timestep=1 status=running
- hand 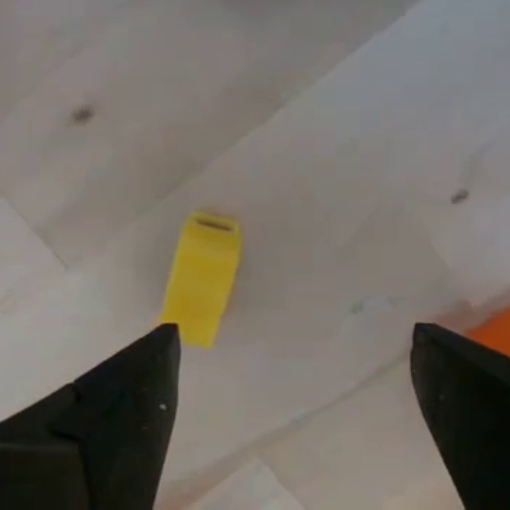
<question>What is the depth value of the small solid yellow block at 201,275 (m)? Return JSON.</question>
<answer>{"result_m": 0.12}</answer>
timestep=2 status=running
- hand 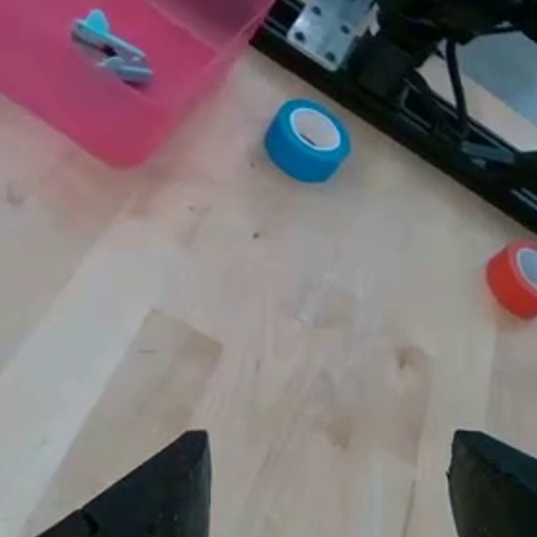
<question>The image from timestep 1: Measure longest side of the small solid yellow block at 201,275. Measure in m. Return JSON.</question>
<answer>{"result_m": 0.04}</answer>
